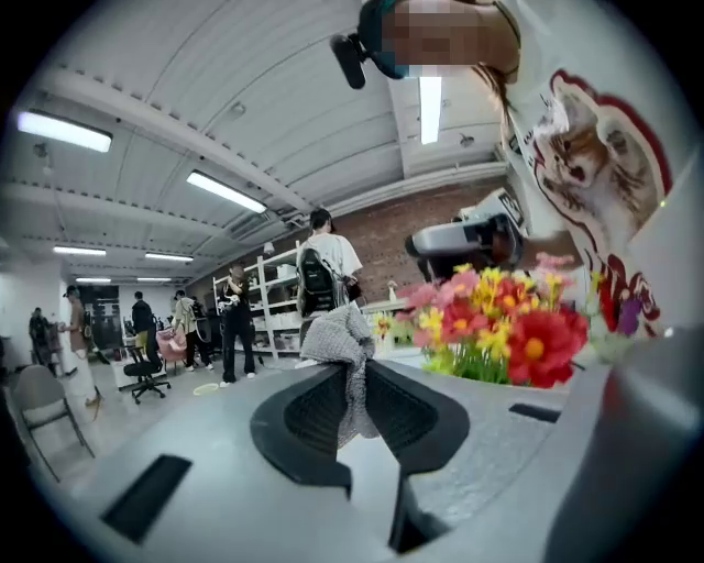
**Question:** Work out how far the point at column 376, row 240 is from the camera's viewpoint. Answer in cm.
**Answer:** Depth: 299.3 centimetres.

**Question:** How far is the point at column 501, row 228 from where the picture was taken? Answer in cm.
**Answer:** 16.5 centimetres, roughly.

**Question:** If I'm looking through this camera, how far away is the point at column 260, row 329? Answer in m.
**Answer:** That's 3.035 metres.

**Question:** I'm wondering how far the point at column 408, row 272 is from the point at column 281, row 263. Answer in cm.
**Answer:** 247.1 centimetres or so.

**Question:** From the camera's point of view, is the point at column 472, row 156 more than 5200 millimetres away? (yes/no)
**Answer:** no

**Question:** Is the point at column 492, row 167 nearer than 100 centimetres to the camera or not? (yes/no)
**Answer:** no

